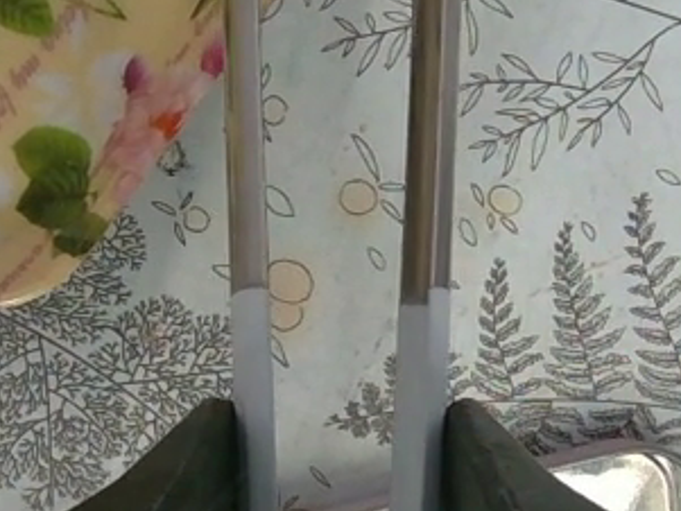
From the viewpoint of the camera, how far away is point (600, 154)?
0.226 m

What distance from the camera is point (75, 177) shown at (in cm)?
20.1

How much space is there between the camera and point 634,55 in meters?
0.222

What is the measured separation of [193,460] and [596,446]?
5.87 inches

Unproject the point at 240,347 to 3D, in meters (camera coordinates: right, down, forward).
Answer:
(-0.014, 0.013, 0.140)

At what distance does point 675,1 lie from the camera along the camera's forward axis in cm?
22.2

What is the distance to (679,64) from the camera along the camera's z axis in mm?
225

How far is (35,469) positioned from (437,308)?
4.66 inches

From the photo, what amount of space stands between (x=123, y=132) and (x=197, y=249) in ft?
0.101

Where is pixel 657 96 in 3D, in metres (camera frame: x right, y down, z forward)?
(0.073, -0.036, 0.225)

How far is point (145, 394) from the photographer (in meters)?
0.217

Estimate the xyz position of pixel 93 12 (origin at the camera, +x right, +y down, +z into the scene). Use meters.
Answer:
(-0.049, -0.048, 0.196)

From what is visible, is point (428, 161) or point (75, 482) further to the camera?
point (75, 482)

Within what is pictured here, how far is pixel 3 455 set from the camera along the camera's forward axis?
21.4cm

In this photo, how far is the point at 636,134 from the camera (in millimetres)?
226

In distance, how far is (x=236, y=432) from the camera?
0.446 feet

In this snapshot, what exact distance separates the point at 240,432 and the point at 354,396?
3.70 inches

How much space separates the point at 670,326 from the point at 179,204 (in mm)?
121

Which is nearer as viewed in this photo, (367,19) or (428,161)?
(428,161)

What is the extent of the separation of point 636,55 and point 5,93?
0.448 ft

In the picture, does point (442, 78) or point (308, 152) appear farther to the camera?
point (308, 152)
